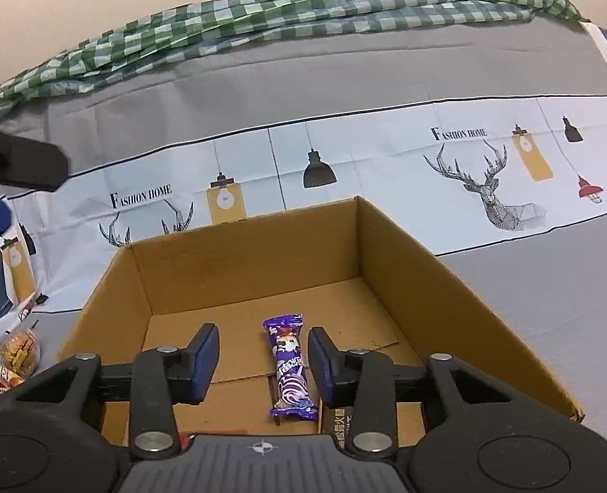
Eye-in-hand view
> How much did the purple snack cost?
I can't tell its price from the photo.
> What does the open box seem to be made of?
Brown cardboard
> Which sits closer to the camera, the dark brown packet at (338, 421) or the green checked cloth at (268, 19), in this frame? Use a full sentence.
Looking at the dark brown packet at (338, 421) and the green checked cloth at (268, 19), what sits nearer the lens is the dark brown packet.
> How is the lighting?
Fairly bright and even
